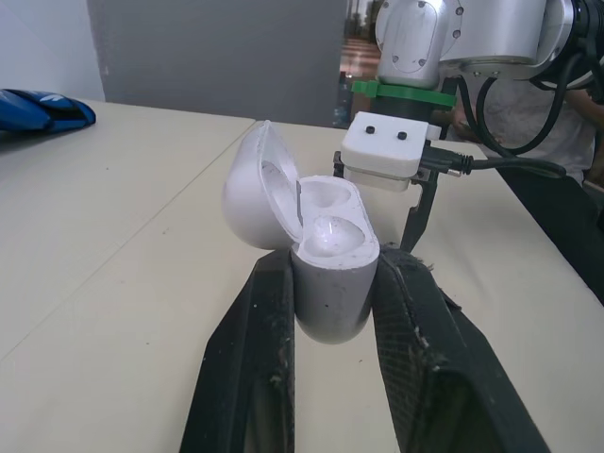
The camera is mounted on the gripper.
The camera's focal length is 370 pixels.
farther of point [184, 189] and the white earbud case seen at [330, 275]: point [184, 189]
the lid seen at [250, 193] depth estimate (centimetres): 8
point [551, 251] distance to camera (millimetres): 347
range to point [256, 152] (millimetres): 93
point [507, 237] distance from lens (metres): 0.36
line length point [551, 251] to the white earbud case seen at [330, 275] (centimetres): 35
